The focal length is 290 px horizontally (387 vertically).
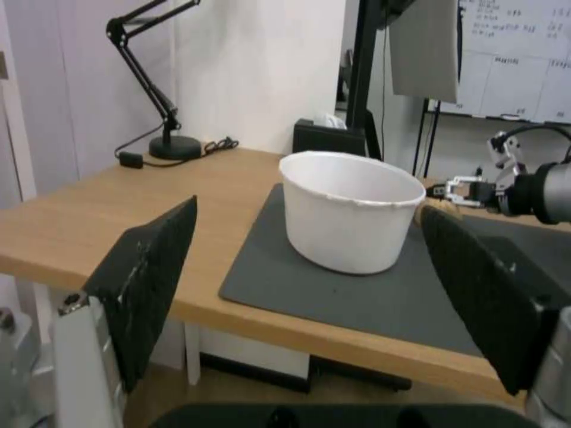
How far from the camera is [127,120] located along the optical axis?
0.99 m

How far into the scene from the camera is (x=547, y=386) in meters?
0.07

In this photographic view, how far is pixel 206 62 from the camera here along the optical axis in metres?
0.92

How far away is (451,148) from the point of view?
2971 millimetres

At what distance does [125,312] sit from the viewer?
75 millimetres

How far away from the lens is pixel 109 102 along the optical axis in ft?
3.24

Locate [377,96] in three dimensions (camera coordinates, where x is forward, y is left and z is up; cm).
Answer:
(294.7, -94.3, 90.4)

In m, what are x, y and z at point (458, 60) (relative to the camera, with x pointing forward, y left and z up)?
(1.727, -1.044, 0.694)

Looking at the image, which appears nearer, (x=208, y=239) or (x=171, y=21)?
(x=208, y=239)

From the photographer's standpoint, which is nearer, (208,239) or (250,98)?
(208,239)

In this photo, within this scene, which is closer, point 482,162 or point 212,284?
point 212,284

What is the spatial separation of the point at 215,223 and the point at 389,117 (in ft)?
9.42

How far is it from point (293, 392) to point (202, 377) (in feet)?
1.29

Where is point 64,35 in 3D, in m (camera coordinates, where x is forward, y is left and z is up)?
(0.956, 0.739, 0.448)

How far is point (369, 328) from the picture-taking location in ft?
1.08

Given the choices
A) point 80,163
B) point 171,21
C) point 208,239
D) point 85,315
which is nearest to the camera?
point 85,315

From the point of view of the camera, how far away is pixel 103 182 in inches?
24.15

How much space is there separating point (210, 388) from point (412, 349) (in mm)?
1075

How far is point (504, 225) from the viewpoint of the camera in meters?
0.62

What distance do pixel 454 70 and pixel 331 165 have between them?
1504 mm

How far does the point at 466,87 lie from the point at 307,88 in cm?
245.6

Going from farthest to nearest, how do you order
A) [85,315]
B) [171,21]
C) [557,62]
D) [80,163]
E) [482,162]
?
[482,162] > [557,62] > [80,163] > [171,21] > [85,315]

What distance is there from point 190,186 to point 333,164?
0.32m
